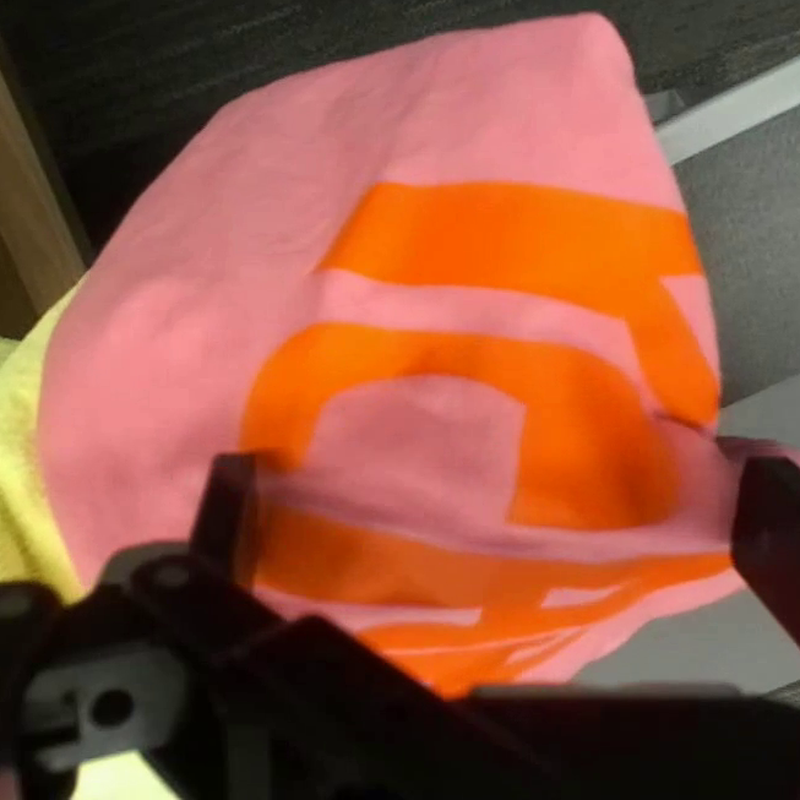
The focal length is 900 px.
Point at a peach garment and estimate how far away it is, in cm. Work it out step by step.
Position in the image: (388, 305)
Edge pixels: (39, 436), (712, 321)
Span in pixels = √((712 - 39)² + (436 - 321)²) = 683 px
Real span ≈ 12.8 cm
Depth = focal length · real span / span in pixels = 900 · 12.8 / 683 = 16.9 cm
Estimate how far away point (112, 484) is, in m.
0.174
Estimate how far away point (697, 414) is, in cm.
15.0
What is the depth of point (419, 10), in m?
1.158
